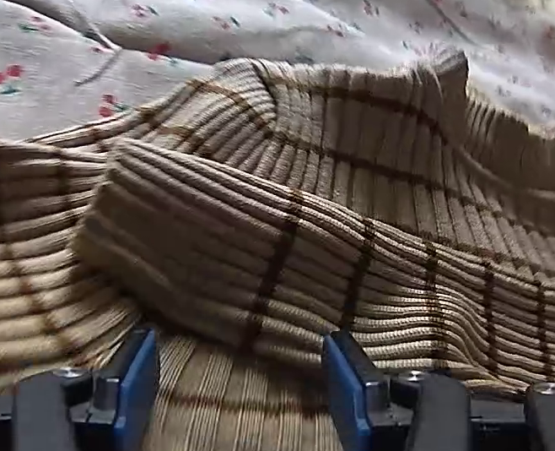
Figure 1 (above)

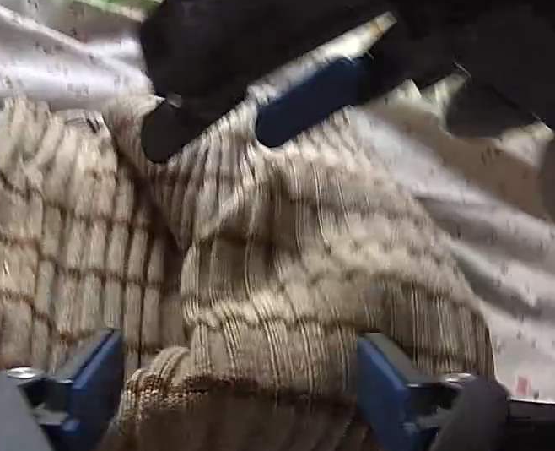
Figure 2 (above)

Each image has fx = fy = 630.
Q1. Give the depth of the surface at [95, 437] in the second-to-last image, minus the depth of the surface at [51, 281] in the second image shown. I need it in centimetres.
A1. -11.0 centimeters

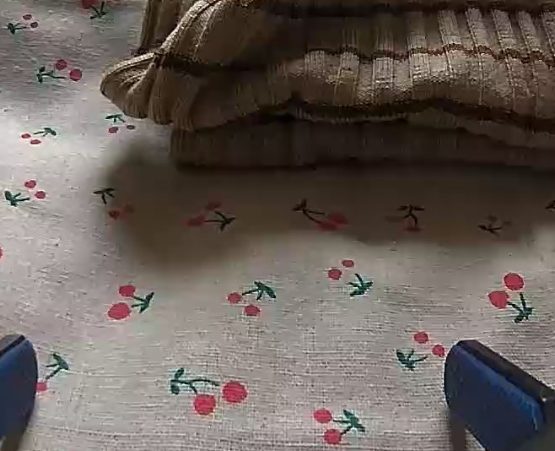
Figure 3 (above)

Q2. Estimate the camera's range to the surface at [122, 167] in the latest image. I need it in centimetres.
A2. 21.4 centimeters

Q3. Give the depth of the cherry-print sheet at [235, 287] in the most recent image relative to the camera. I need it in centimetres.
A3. 17.9 centimeters

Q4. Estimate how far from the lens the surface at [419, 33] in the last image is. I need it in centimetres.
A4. 21.5 centimeters

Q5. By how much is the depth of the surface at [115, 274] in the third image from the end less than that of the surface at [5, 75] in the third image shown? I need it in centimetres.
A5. 5.9 centimeters

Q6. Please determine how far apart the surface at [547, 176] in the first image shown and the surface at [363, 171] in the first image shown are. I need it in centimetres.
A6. 11.5 centimeters

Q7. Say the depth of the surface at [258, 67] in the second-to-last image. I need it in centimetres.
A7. 14.2 centimeters

